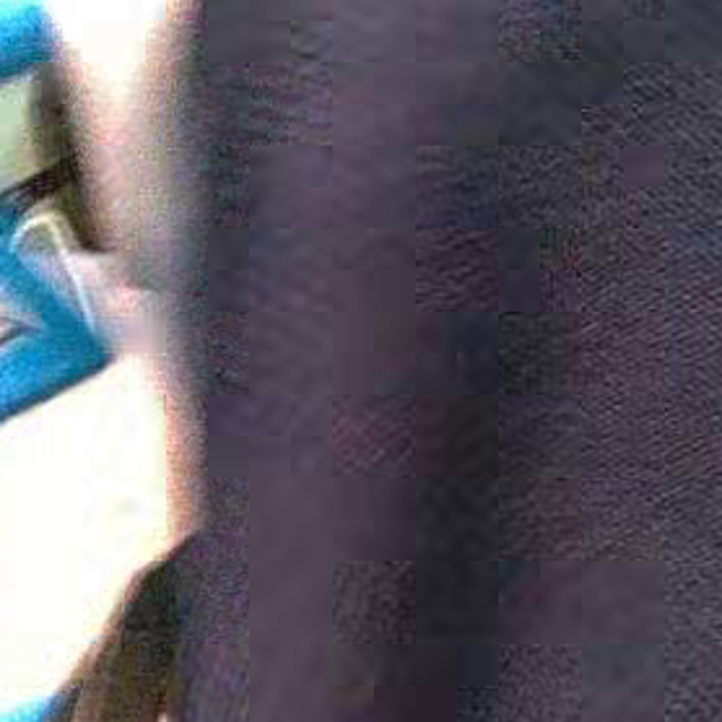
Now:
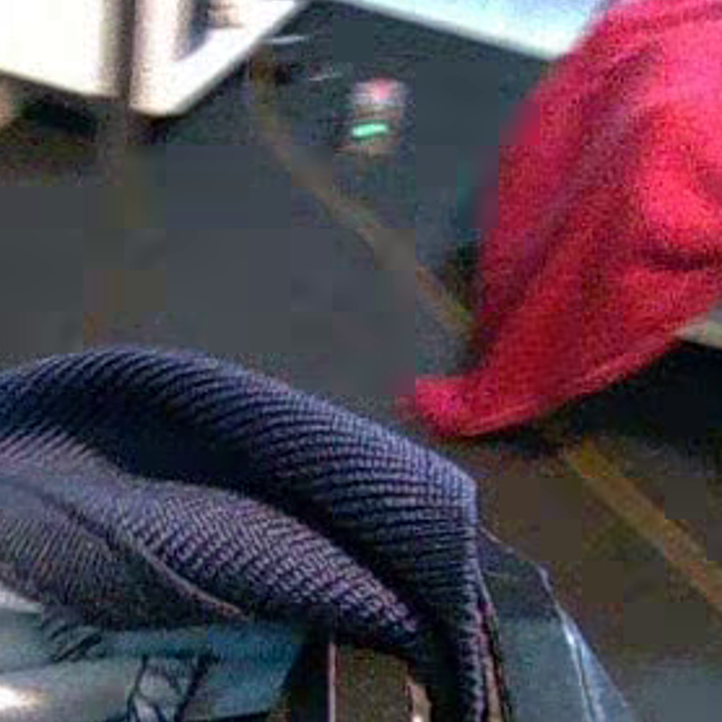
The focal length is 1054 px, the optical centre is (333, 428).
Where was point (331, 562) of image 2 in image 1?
moved
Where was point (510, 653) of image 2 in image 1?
on the gripper
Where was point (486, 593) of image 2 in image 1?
on the gripper
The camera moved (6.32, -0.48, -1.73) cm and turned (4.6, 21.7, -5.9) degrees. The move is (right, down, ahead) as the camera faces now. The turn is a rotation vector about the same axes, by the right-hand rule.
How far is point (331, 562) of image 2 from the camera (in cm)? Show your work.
Match in image 1: it moved, so can't triangulate
Estimated depth ≈ 7.8 cm
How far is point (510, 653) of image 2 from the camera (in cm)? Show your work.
Match in image 1: it moves with the camera, so can't triangulate
Estimated depth ≈ 7.9 cm
